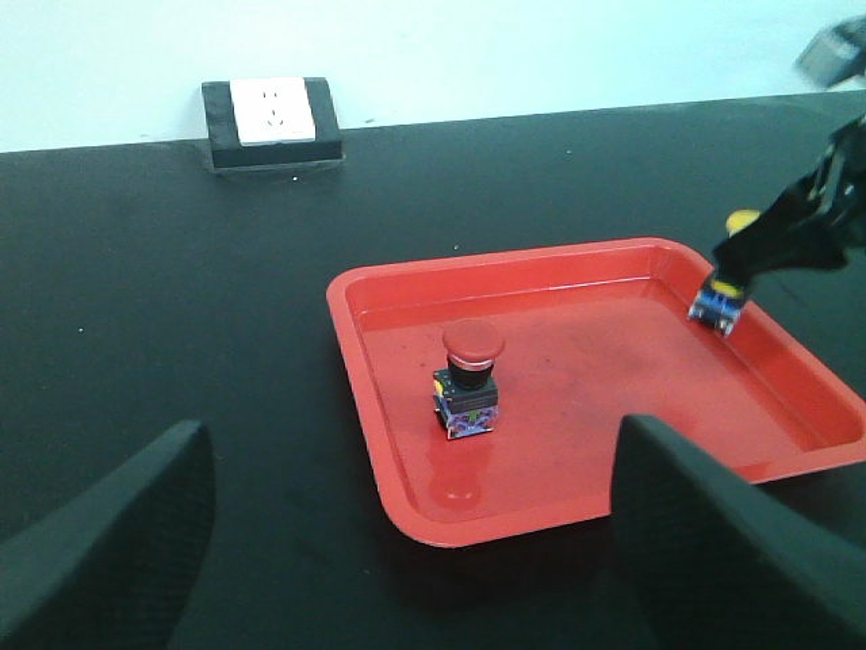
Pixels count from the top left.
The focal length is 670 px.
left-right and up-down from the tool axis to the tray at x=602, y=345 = right by 150 mm, then down by 157 mm
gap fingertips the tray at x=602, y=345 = 429 mm
